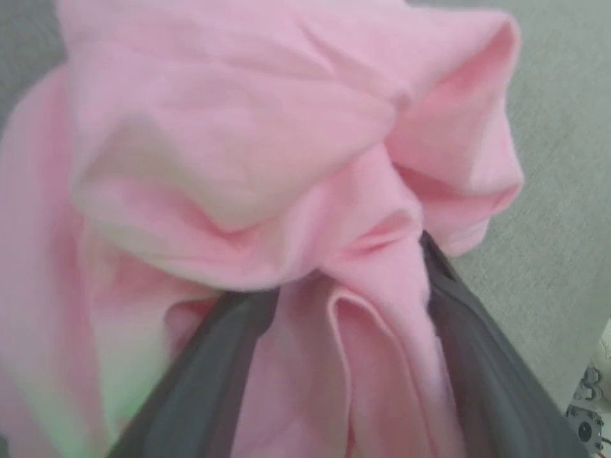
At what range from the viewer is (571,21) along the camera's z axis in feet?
0.684

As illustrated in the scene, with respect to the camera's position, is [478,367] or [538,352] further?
[538,352]

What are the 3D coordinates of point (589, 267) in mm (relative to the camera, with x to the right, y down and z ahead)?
(174, 24, 173)

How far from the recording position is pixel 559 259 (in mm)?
166

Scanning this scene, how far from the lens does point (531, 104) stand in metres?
0.176

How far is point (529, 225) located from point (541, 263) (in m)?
0.022

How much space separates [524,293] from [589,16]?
24.7 centimetres

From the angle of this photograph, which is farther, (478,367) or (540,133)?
(540,133)

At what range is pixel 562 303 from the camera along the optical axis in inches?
6.42

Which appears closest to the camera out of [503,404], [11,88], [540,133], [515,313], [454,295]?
[503,404]

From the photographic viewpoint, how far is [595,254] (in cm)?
17.5

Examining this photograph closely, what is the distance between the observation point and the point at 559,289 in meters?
0.163

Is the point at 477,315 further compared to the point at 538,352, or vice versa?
the point at 538,352

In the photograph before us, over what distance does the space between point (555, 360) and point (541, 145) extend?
124mm

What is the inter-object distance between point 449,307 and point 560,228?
5.89 inches

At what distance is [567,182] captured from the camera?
0.175 meters

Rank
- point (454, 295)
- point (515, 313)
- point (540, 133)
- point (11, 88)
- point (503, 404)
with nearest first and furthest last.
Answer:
point (503, 404) → point (454, 295) → point (11, 88) → point (515, 313) → point (540, 133)

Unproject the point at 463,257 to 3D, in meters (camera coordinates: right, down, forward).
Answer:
(0.078, 0.014, 0.148)

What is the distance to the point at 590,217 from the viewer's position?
0.582ft

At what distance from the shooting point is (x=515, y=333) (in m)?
0.151

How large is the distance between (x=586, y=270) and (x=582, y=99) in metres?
0.120

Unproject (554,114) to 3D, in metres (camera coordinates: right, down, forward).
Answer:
(0.160, -0.074, 0.181)
